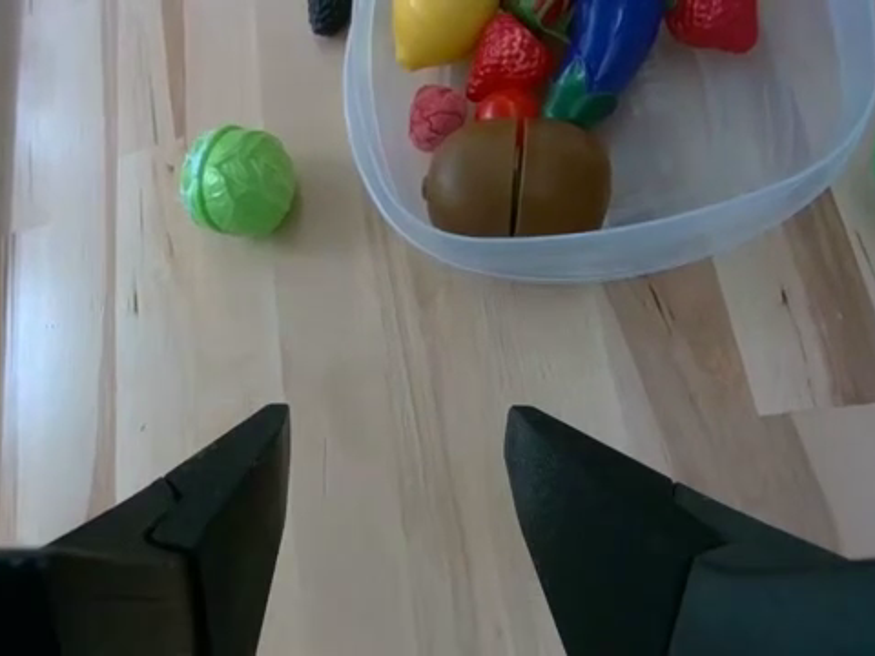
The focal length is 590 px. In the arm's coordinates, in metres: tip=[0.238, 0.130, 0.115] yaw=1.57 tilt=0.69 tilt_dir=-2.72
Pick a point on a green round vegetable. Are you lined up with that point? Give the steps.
Green round vegetable: pixel (236, 170)
Going straight down, the gripper lands at: (490, 467)
Error right in the picture ≈ -0.092 m
Error up in the picture ≈ 0.120 m
Picture right, in the arm's axes = (cos(yaw), sin(yaw)) = (cos(1.57), sin(1.57)) = (0.001, 1.000)
Picture up, in the arm's axes = (-sin(yaw), cos(yaw)) = (-1.000, 0.001)
Move = error right × picture right + error up × picture up = -0.092 × (0.001, 1.000) + 0.120 × (-1.000, 0.001) = (-0.120, -0.092) m
Goal = tip + move = (0.238, 0.130) + (-0.120, -0.092) = (0.118, 0.038) m
Length of the move = √((-0.120)² + (-0.092)²) = 0.151 m
Lined up (within 0.02 m)? 0.151 ≥ 0.02, so no
